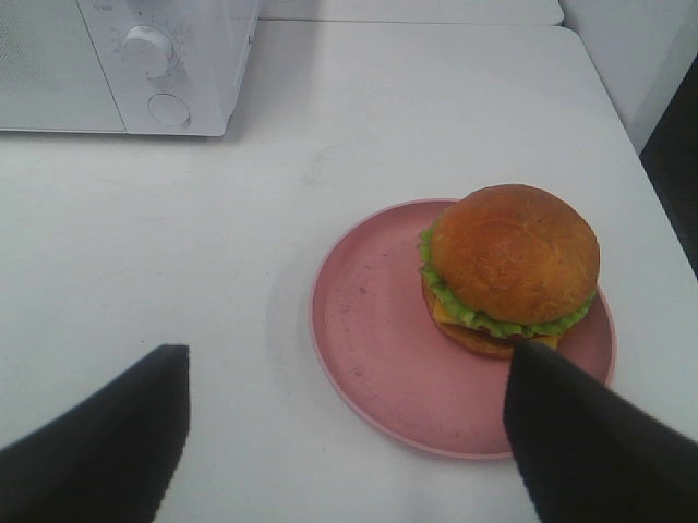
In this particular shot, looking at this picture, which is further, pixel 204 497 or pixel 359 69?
pixel 359 69

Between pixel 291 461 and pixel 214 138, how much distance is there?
324 millimetres

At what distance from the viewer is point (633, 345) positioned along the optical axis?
394 mm

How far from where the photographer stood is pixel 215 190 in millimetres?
492

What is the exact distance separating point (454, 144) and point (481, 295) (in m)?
0.240

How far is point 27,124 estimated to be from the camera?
20.08 inches

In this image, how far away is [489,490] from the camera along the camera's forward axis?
32.9 cm

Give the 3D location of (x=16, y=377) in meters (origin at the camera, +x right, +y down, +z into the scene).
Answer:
(-0.227, 0.094, 0.376)

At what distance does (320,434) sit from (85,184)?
0.315m

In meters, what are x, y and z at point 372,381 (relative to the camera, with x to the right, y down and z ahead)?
(0.016, 0.096, 0.368)

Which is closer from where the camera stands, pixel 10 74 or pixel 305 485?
pixel 305 485

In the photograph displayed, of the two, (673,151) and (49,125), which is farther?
(673,151)

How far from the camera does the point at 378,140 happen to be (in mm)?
539

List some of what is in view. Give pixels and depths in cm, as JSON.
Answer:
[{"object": "pink plate", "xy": [376, 339], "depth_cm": 38.9}, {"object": "burger", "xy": [513, 267], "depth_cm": 32.3}]

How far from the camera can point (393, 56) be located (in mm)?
636

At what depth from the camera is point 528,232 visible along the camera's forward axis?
0.322 meters

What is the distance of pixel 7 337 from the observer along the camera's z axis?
0.395 metres

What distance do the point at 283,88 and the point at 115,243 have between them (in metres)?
0.250
